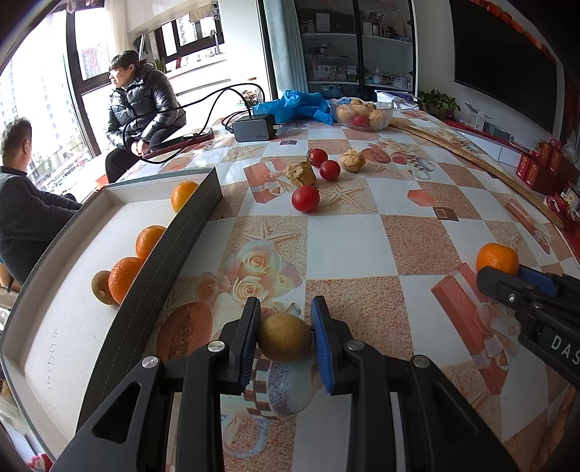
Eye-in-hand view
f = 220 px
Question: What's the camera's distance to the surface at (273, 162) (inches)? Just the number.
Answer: 10.9

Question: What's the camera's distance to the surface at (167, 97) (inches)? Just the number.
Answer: 37.5

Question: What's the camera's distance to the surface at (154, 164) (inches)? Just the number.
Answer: 14.2

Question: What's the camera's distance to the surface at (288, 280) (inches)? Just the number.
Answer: 5.9

